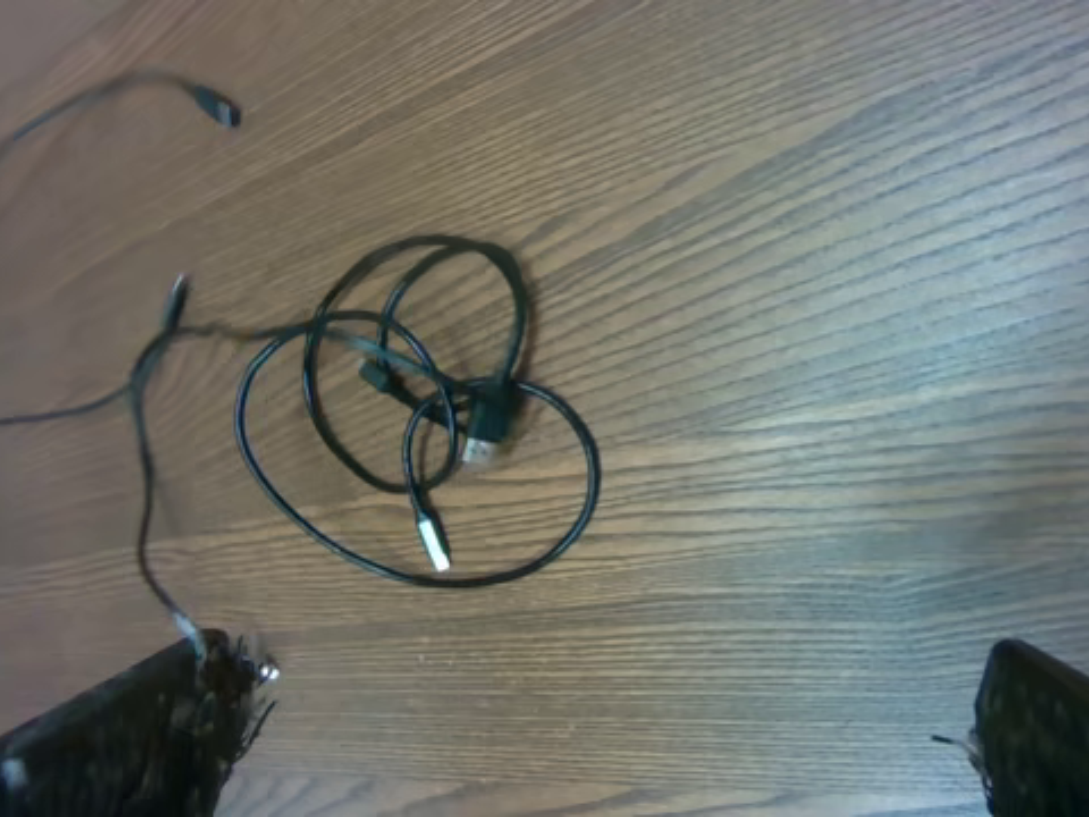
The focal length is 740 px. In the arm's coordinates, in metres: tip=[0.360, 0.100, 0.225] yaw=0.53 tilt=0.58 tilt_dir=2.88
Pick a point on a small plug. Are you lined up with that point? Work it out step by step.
Small plug: pixel (432, 529)
Spot straight below the gripper: (860, 475)
Offset right in the image ≈ -0.226 m
Offset up in the image ≈ -0.043 m
Image right, in the arm's axes = (cos(yaw), sin(yaw)) = (cos(0.53), sin(0.53)) = (0.863, 0.506)
Image up, in the arm's axes = (-sin(yaw), cos(yaw)) = (-0.506, 0.863)
Move = offset right × image right + offset up × image up = -0.226 × (0.863, 0.506) + (-0.043) × (-0.506, 0.863) = (-0.173, -0.151) m
New position = tip + move = (0.360, 0.100) + (-0.173, -0.151) = (0.187, -0.051) m
Length of the move = √((-0.173)² + (-0.151)²) = 0.230 m
Lined up (within 0.02 m)? 0.230 ≥ 0.02, so no
